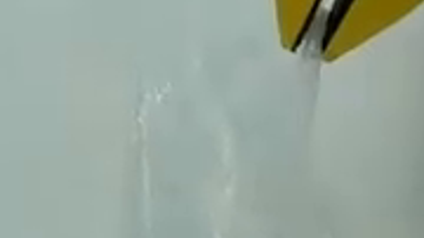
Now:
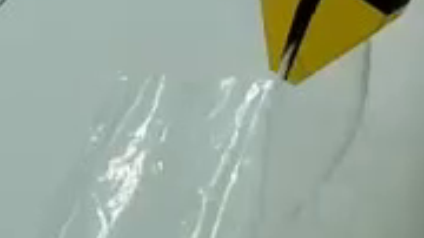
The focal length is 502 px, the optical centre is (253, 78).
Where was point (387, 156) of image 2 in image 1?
[377, 129]
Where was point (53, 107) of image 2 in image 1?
[22, 103]
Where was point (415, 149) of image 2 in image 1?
[405, 119]
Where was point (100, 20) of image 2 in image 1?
[62, 7]
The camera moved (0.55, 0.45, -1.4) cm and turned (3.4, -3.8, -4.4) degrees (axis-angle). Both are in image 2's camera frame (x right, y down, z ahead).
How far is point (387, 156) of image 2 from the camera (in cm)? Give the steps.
In image 1: (377, 129)
Lens distortion: too large to triangulate
Depth: about 25.0 cm
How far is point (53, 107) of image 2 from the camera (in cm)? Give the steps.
In image 1: (22, 103)
Lens distortion: too large to triangulate
Depth: about 36.5 cm
